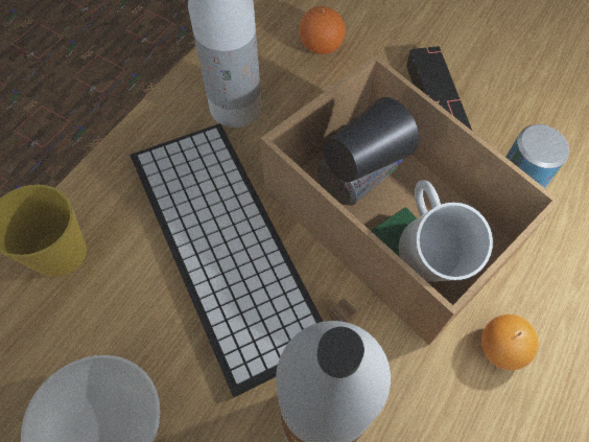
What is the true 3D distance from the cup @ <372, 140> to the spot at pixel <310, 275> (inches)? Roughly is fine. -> 8
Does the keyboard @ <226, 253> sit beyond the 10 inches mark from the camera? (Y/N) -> Y
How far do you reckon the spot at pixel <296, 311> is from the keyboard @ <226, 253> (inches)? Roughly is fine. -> 5
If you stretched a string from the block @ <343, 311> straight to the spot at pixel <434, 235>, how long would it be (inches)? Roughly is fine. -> 6
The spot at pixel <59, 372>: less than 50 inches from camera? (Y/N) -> Y
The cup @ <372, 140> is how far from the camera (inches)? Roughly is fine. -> 25
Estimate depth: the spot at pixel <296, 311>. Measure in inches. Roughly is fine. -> 27
